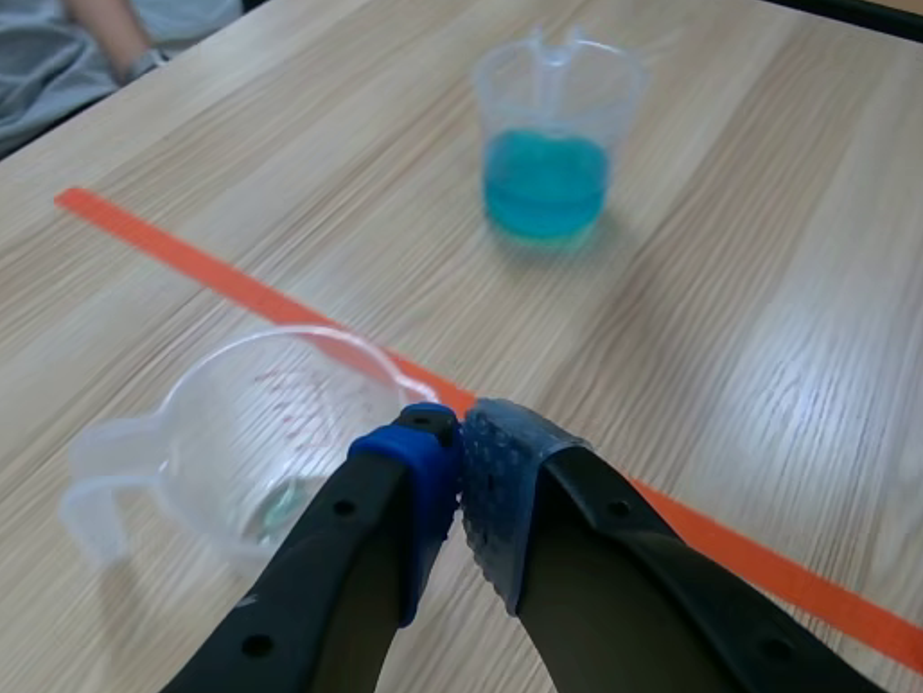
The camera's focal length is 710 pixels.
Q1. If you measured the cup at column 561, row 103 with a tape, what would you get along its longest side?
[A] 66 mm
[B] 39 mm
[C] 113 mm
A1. [C]

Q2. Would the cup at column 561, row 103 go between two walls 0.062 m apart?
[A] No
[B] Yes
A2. [A]

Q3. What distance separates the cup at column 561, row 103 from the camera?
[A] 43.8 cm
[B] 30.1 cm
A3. [A]

